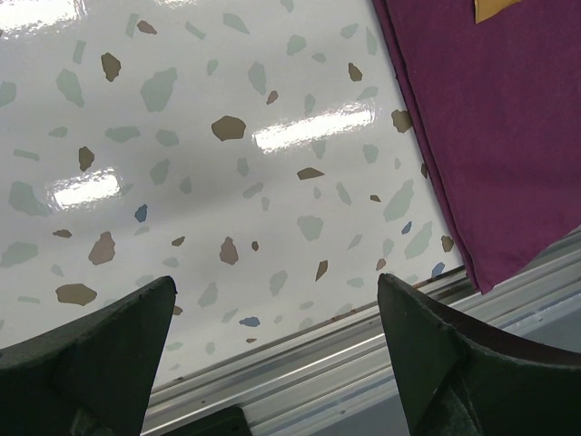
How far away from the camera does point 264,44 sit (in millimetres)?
189

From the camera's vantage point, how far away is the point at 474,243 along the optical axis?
0.30 meters

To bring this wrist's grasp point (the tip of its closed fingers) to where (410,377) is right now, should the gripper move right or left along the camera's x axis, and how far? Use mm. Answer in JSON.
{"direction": "right", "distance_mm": 44}

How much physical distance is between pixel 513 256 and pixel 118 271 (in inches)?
12.76

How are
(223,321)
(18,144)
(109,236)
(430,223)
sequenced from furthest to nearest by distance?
(430,223)
(223,321)
(109,236)
(18,144)

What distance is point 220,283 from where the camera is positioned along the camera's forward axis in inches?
9.50

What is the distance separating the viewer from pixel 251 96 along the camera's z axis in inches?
7.80

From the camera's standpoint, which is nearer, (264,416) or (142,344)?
(142,344)

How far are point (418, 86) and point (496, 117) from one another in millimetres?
74

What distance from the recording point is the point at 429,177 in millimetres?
261

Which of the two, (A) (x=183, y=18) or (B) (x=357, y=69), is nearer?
(A) (x=183, y=18)

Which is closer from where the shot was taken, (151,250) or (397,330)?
(397,330)

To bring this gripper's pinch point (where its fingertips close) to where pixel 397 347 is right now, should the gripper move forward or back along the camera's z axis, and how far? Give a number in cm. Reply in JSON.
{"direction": "back", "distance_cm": 2.6}

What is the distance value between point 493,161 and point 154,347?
0.870 ft

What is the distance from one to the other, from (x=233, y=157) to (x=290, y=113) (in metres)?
0.04

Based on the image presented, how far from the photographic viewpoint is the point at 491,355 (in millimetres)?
67

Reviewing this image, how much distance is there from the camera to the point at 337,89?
0.21 meters

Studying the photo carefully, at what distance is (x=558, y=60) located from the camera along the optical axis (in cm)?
25.4

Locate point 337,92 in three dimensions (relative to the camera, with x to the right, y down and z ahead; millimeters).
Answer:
(25, -78, 213)

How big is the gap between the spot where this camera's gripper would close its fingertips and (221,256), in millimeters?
94

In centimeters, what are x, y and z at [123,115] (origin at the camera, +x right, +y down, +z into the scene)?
(-9.0, -5.4, 18.1)

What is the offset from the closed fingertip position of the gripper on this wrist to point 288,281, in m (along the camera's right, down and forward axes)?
(0.002, 0.020, 0.111)

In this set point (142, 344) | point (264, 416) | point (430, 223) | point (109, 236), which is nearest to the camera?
point (142, 344)

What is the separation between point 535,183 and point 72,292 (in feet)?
1.16

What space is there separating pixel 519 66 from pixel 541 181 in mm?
103

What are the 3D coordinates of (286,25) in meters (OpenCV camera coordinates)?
(-0.005, -0.105, 0.189)

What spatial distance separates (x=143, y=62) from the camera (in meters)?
0.17
